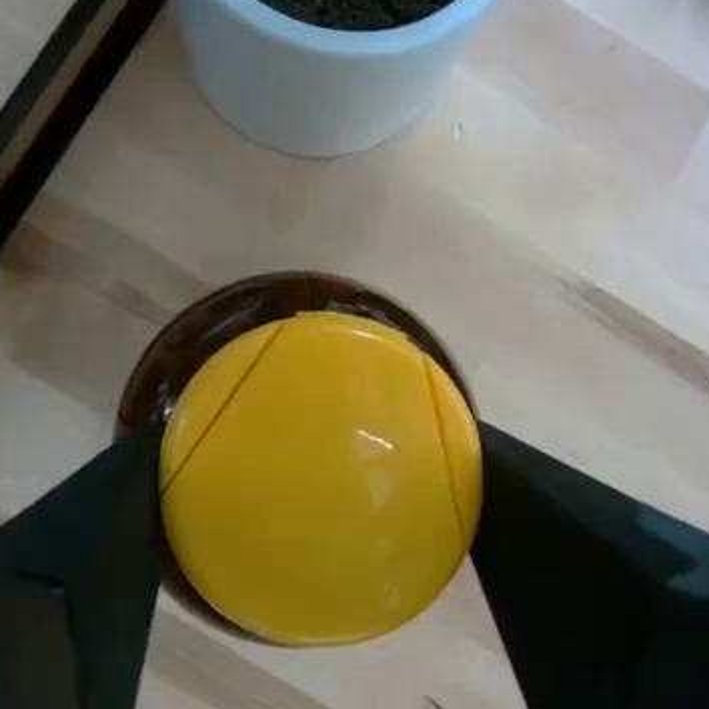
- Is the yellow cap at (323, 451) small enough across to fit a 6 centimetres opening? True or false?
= true
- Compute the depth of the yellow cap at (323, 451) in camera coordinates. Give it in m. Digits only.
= 0.088
